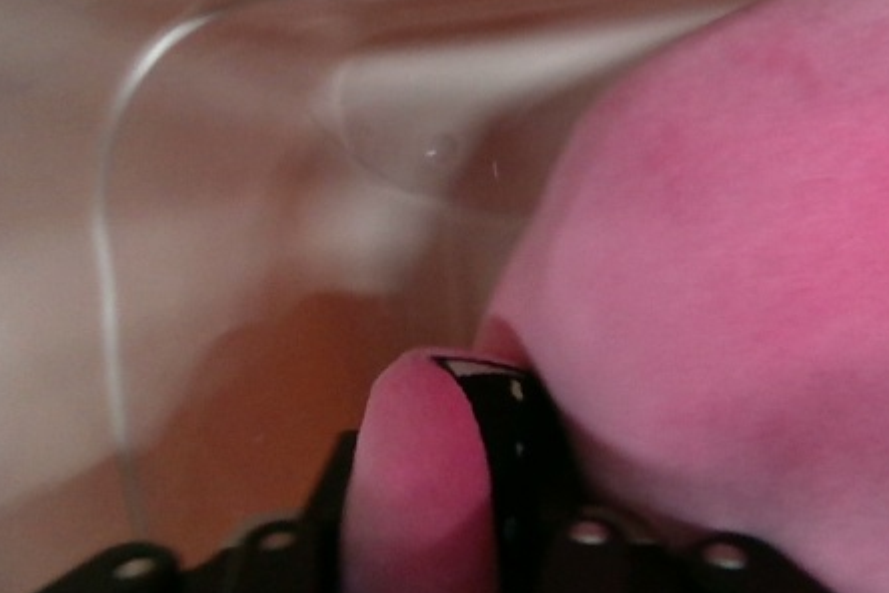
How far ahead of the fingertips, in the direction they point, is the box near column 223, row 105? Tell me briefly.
29 mm forward.
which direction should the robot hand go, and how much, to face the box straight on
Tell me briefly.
That's 56 mm to the left and 77 mm up.
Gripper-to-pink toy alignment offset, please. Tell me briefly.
I'd say 63 mm to the right and 46 mm up.
